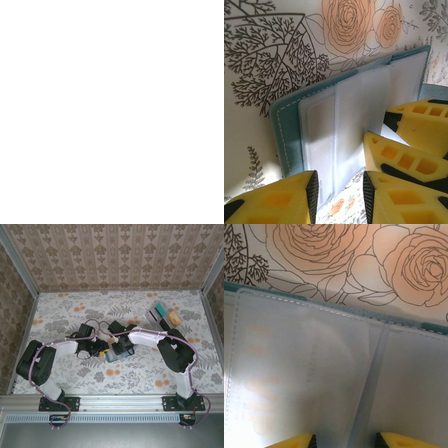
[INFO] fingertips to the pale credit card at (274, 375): Left 27 millimeters, then up 30 millimeters, then forward 4 millimeters
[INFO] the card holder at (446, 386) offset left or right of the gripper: Right 36 millimeters
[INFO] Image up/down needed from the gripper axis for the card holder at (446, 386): Up
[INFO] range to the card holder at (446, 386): 81 millimeters
